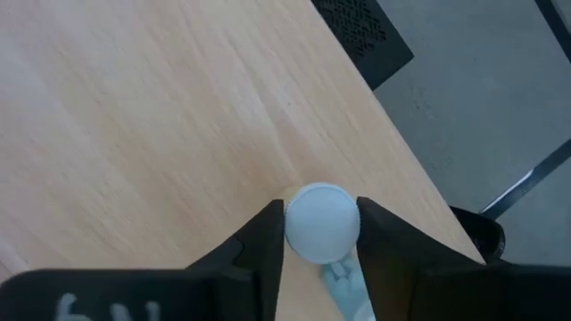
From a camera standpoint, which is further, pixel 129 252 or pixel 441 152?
pixel 441 152

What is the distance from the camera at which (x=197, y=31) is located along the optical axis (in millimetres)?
163

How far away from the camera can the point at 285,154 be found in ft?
0.57

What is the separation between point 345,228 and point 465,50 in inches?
47.75

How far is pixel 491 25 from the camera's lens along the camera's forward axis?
105.6 centimetres

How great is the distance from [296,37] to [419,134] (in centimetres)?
95.6

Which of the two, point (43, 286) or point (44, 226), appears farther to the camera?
point (44, 226)

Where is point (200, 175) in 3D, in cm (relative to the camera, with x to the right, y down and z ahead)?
(-5.0, 0.7, 16.3)

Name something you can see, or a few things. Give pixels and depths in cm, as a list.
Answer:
- small white-capped bottle [322, 222]: 9.2 cm

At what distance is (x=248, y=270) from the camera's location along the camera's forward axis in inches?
2.37

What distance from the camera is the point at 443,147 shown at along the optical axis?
1.03 meters

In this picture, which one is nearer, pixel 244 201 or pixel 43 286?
pixel 43 286

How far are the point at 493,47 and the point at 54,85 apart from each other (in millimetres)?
1325

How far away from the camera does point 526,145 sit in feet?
3.58

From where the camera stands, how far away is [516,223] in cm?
109.0

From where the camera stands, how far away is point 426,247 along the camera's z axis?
0.07 meters

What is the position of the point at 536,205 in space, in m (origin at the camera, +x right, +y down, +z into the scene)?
(0.960, 0.162, 1.104)

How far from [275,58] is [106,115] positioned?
9.9 centimetres
